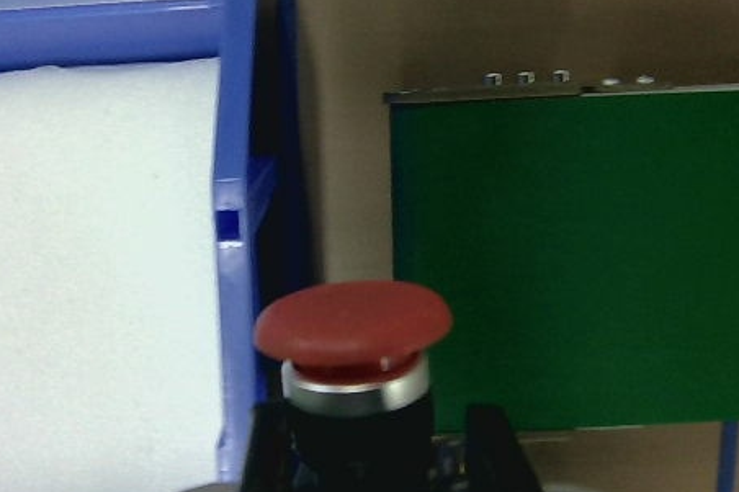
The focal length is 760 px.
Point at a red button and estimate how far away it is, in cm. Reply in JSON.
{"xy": [345, 332], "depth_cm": 14.8}
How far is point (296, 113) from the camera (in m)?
0.393
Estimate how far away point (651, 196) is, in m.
0.331
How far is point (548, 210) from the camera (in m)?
0.332
